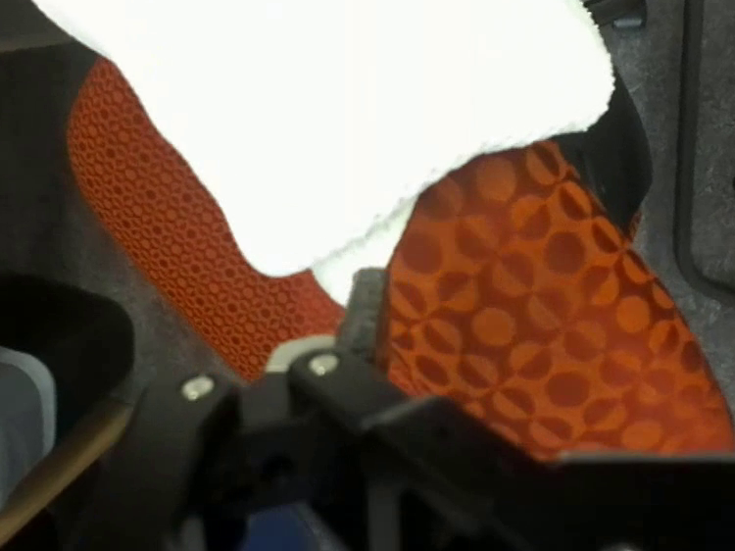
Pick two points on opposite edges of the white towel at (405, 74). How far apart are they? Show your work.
Real size: about 15.0 cm
Edge pixels: (124, 74), (612, 74)
Size in pixels = 612 - 124 = 488 px
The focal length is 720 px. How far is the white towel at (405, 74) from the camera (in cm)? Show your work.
Depth = focal length * real size / size in pixels = 720 * 15.0 / 488 = 22.1 cm
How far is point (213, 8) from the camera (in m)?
0.215
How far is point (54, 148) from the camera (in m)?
1.438
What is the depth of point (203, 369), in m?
1.499
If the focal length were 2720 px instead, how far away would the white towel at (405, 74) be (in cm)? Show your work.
Depth = focal length * real size / size in pixels = 2720 * 15.0 / 488 = 83.6 cm
